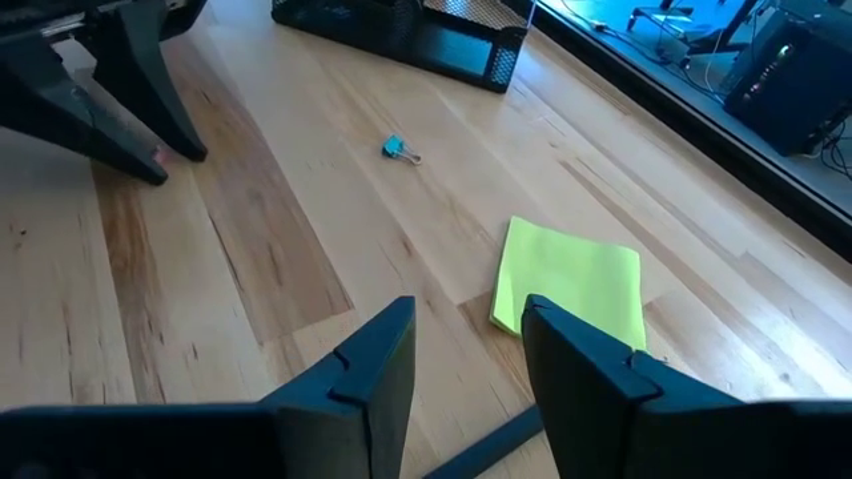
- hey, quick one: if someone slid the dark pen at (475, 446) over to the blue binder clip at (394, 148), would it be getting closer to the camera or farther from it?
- Farther.
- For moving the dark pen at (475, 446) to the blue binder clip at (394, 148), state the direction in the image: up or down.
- Up.
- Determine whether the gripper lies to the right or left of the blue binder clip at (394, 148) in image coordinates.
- Right.
